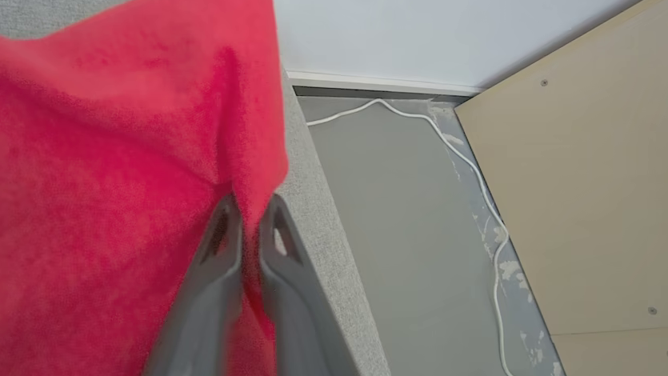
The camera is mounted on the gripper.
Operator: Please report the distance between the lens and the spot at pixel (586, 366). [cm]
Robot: 74.2 centimetres.
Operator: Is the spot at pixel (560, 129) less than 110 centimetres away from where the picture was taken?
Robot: Yes.
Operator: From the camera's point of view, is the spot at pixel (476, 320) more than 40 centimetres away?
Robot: Yes.
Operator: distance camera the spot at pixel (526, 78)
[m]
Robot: 0.779 metres.
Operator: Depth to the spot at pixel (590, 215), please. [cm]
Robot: 71.1 centimetres.
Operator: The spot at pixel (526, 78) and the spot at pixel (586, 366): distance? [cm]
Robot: 50.2 centimetres.
